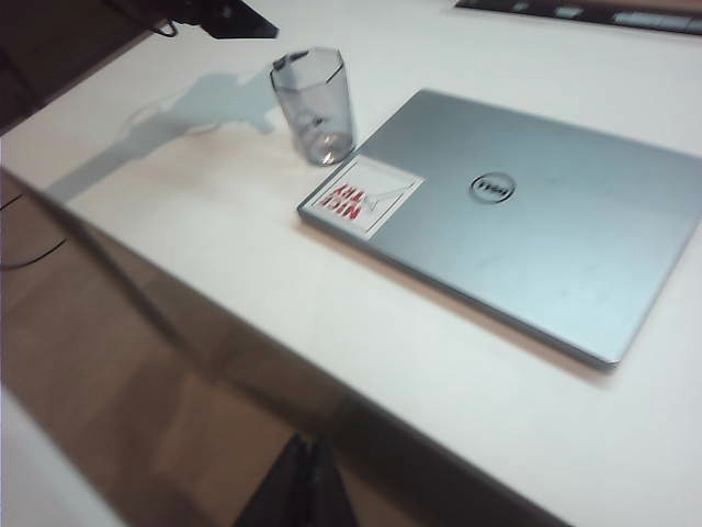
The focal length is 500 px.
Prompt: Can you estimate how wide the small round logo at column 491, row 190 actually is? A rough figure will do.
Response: Roughly 0.04 meters.

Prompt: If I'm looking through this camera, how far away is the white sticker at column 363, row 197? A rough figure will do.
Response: Roughly 0.50 meters.

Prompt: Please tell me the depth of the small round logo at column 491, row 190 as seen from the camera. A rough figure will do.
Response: Roughly 0.47 meters.

